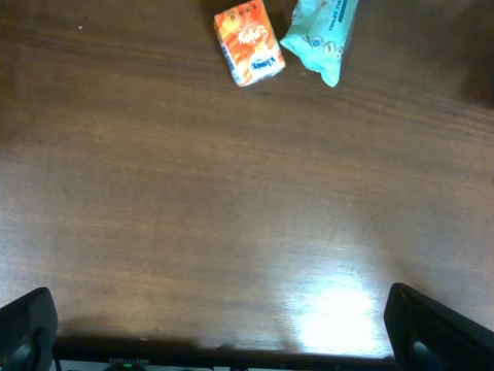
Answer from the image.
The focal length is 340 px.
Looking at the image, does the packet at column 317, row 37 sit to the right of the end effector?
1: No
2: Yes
2

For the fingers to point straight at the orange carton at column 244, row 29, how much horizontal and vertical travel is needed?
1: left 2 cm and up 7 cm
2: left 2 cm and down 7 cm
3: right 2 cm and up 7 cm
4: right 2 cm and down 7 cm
3

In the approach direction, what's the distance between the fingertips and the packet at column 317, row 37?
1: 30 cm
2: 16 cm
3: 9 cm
1

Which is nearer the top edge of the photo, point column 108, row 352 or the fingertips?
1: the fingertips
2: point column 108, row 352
1

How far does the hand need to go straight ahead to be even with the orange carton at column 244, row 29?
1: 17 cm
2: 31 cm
2

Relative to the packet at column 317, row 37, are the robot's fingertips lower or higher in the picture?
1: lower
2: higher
1

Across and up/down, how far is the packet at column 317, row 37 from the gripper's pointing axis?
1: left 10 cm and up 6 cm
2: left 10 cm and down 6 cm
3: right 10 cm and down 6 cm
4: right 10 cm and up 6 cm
4

